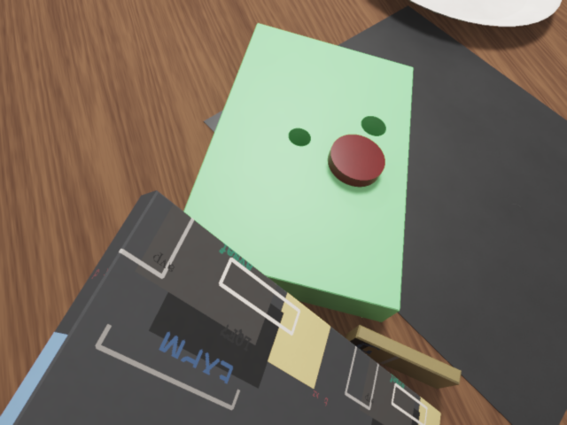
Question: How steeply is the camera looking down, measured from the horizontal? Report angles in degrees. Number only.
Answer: 60

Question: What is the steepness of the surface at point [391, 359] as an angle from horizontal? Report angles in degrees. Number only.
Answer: 90

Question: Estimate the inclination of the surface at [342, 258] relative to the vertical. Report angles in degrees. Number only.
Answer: 90

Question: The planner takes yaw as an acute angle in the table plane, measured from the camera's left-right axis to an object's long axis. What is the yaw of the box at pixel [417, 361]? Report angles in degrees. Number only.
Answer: 22

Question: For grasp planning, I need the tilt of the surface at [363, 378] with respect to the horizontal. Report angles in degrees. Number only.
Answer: 41

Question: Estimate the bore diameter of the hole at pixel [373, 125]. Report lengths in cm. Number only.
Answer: 1.7

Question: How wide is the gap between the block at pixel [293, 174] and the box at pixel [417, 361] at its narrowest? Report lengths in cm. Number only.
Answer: 1.2

